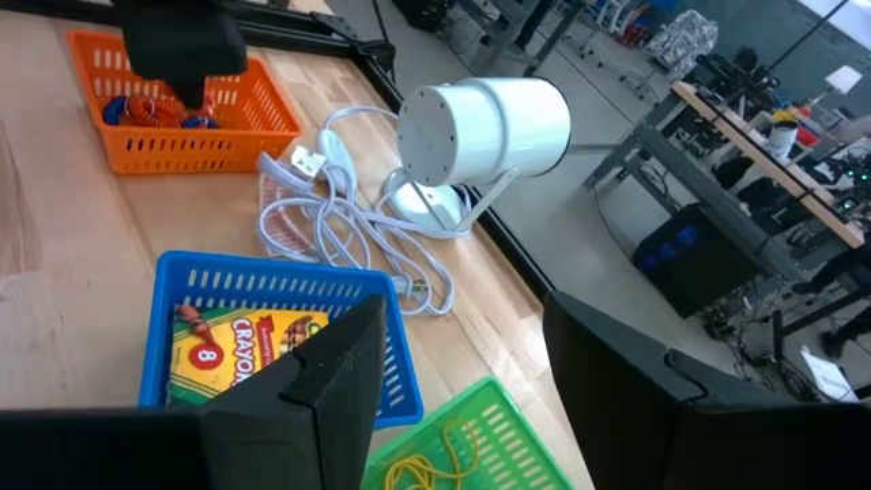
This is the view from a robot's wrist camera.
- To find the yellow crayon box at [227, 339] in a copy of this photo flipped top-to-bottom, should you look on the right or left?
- Left
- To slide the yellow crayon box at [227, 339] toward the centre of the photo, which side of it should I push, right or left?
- Left
